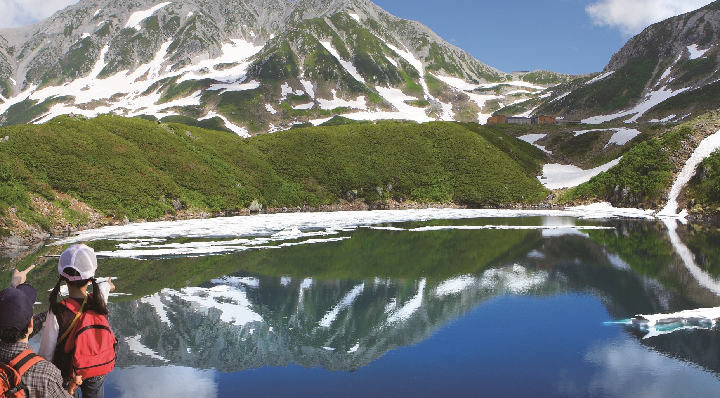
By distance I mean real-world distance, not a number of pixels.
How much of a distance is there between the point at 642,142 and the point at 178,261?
67.4 m

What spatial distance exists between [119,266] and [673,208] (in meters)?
52.4

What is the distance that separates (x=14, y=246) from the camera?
30.3 metres

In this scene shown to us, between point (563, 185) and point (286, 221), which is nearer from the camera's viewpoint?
point (286, 221)

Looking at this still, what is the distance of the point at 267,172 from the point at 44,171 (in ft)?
79.0

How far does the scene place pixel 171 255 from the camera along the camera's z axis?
28.0 m

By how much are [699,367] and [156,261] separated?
79.2 ft

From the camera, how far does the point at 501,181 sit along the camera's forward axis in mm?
66494

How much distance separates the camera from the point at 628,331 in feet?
51.2

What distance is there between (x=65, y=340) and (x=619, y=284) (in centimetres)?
2230

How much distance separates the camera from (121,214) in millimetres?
41148

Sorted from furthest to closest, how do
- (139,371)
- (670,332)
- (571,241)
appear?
1. (571,241)
2. (670,332)
3. (139,371)

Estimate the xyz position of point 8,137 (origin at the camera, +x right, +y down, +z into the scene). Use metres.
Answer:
(-29.27, -5.21, 40.77)

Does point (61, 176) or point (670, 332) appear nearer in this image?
point (670, 332)

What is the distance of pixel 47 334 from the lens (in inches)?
212

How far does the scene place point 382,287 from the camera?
21.8 m

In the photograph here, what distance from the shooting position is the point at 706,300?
18.8 m

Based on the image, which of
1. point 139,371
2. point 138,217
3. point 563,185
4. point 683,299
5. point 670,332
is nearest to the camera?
point 139,371

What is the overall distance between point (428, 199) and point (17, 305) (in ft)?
195

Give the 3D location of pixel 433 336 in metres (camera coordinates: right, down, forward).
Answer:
(2.33, 4.33, 15.48)

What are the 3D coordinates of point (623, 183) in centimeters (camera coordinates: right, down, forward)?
(3213, -188, 5794)

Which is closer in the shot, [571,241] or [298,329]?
[298,329]

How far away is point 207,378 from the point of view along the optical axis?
40.7 ft
